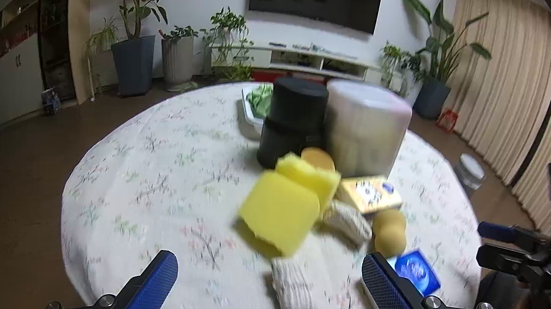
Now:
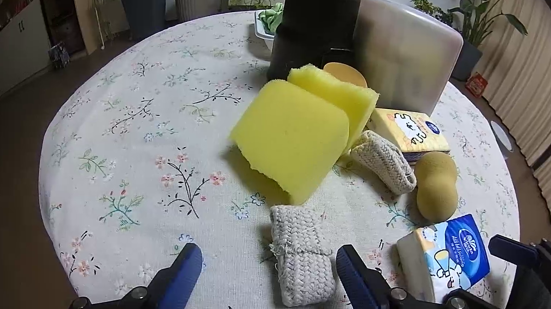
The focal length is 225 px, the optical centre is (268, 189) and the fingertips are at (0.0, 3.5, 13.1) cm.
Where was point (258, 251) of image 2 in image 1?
[264, 289]
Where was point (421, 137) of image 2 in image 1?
[376, 199]
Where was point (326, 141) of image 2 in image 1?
[305, 216]
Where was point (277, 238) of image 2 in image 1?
[277, 279]
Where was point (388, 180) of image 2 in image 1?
[351, 235]
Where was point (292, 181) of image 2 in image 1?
[284, 243]
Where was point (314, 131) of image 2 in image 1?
[296, 210]
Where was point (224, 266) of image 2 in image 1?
[242, 301]
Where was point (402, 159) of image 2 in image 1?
[360, 219]
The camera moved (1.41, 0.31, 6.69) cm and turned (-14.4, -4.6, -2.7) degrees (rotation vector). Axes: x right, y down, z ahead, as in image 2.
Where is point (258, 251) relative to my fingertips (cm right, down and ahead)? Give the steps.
Match in image 1: (264, 289)
Lens distortion: too large to triangulate
Depth: about 12.4 cm
Right of the camera = (x - centre x) * depth / focal length = (258 - 268) * 12.4 / 225 = -0.6 cm
Down from the camera = (y - centre y) * depth / focal length = (251 - 189) * 12.4 / 225 = 3.4 cm
Offset = (right, down, depth) - fingertips = (-0.6, 3.4, 12.4) - (0.0, 3.5, 13.1) = (-0.6, -0.1, -0.7) cm
If I closed now, would that point be between the fingertips? yes
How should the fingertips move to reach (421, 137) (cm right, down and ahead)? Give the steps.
Match in image 1: (376, 199)
Lens distortion: too large to triangulate
Depth: about 15.7 cm
Right of the camera: about 13.1 cm
Down from the camera: about -4.5 cm
Offset = (right, down, depth) - fingertips = (13.1, -4.5, 15.7) - (0.0, 3.5, 13.1) = (13.1, -8.0, 2.6) cm
If I closed now, would that point be between the fingertips? no
